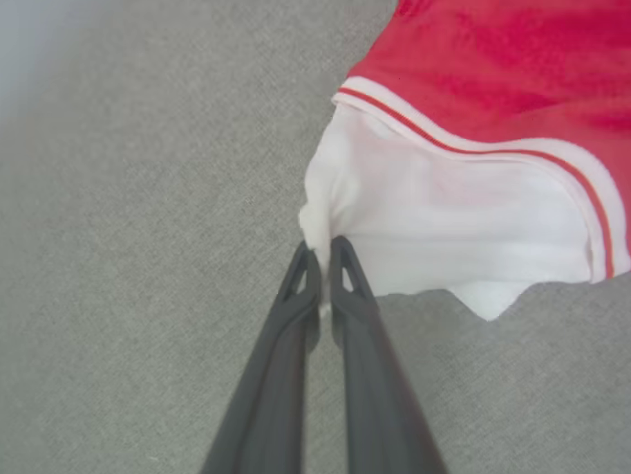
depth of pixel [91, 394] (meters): 0.218
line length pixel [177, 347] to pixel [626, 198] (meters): 0.237
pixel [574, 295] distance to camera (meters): 0.149
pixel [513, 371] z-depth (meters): 0.156
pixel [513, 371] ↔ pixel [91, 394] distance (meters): 0.243
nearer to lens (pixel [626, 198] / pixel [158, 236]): pixel [626, 198]
